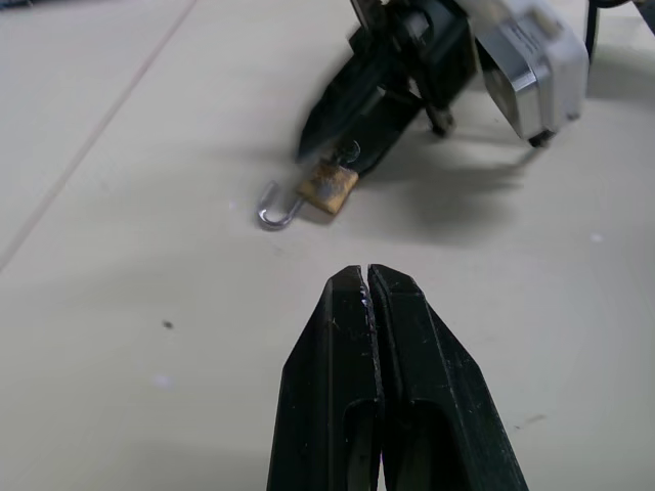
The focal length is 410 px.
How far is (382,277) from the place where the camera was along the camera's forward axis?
0.083 meters

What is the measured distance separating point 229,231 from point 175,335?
2.22 inches

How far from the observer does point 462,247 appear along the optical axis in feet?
0.626

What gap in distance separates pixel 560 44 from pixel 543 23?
1.2 cm

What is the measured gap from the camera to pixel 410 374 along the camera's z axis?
0.061 meters

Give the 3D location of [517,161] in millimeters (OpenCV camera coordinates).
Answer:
(105, -48, 222)

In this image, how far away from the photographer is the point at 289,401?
6.3 centimetres

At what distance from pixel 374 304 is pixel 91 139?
24.5 centimetres

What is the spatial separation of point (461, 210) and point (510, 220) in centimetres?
2.4

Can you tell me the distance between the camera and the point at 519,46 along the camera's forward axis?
15.7 cm

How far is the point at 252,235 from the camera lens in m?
0.198

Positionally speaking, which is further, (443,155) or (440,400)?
(443,155)

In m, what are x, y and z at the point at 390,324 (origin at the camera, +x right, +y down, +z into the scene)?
(0.011, 0.013, 0.070)

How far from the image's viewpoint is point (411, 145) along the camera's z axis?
9.04 inches

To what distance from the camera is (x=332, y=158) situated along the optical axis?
0.205 m

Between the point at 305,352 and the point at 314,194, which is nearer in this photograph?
the point at 305,352

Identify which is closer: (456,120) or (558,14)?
(558,14)
